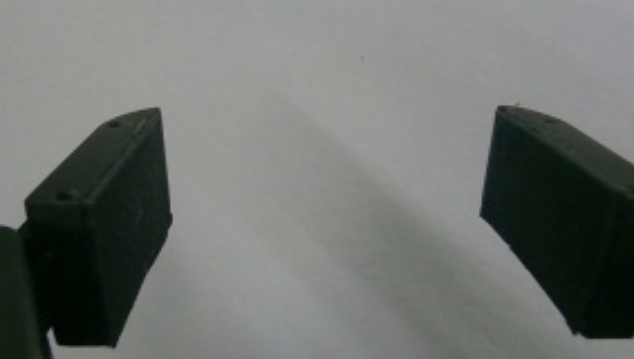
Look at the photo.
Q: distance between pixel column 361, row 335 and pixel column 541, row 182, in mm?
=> Around 66 mm.
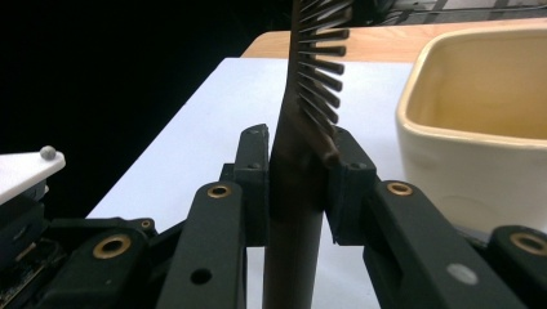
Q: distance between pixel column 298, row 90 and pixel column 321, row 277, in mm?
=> Around 190 mm.
